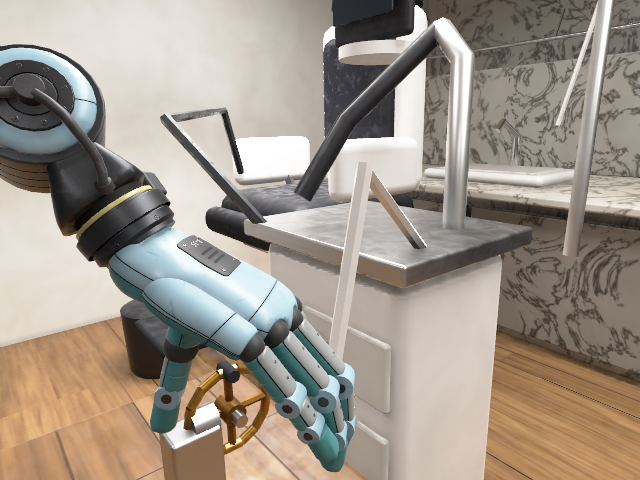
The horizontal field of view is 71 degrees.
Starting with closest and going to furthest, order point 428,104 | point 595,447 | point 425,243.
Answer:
point 425,243 → point 595,447 → point 428,104

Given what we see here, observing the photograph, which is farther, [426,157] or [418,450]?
[426,157]

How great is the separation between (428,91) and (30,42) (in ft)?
10.18

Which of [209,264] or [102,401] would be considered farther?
[102,401]

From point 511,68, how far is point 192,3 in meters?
2.43

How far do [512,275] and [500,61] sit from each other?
2367 millimetres

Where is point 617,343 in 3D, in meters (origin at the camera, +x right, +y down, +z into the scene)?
(1.467, 0.510, 2.199)

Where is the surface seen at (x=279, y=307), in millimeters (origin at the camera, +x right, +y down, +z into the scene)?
(-27, 45, 296)

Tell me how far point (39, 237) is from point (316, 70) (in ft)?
8.07

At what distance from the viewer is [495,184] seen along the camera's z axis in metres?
2.78

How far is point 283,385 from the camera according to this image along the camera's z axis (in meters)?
0.27

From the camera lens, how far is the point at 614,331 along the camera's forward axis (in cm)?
220.1

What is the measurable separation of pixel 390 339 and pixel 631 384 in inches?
75.13

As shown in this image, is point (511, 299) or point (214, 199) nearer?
point (511, 299)

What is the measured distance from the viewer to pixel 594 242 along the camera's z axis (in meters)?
2.20

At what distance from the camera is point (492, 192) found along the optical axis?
8.144 ft

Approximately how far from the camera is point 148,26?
9.573 feet

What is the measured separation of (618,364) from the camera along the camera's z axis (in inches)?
87.07

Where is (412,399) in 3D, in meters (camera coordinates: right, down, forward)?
(0.216, 0.373, 1.042)

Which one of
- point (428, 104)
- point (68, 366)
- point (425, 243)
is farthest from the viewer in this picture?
point (428, 104)

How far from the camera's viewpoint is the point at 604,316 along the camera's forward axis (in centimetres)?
222.5

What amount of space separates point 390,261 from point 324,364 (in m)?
0.61

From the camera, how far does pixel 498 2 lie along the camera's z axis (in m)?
3.94
